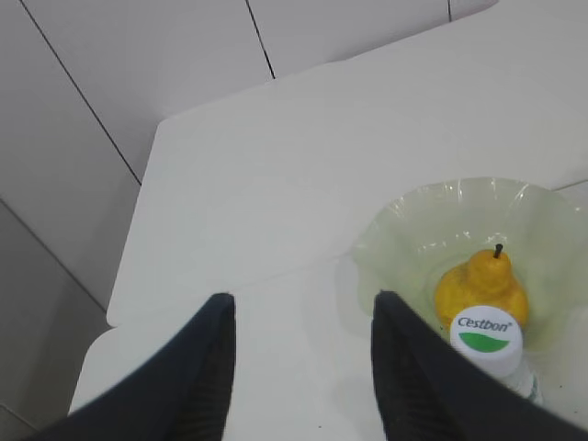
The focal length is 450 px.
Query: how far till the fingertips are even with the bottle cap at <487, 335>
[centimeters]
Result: Approx. 7.7 cm
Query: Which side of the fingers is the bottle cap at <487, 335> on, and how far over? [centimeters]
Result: 8.8 cm to the right
